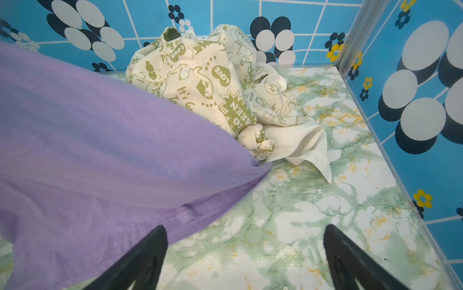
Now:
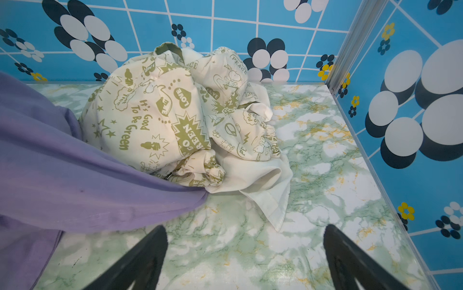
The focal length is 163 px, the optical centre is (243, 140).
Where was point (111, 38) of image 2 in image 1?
[105, 24]
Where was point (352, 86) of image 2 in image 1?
[364, 66]
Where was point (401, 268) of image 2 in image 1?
[417, 258]
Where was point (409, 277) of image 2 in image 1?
[427, 267]
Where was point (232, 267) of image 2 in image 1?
[239, 258]
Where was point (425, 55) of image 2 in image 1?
[452, 26]
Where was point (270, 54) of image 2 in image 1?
[275, 35]
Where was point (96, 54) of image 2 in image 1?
[92, 42]
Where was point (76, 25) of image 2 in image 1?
[69, 12]
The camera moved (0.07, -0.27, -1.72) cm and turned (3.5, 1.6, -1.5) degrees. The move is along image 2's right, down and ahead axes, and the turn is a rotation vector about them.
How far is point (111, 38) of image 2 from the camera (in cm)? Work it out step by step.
In image 1: (105, 24)
Lens distortion: small, but non-square pixels can throw off triangulation
Estimated depth ≈ 44.5 cm
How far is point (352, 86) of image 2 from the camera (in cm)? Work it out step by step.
In image 1: (364, 66)
Lens distortion: small, but non-square pixels can throw off triangulation
Estimated depth ≈ 48.7 cm
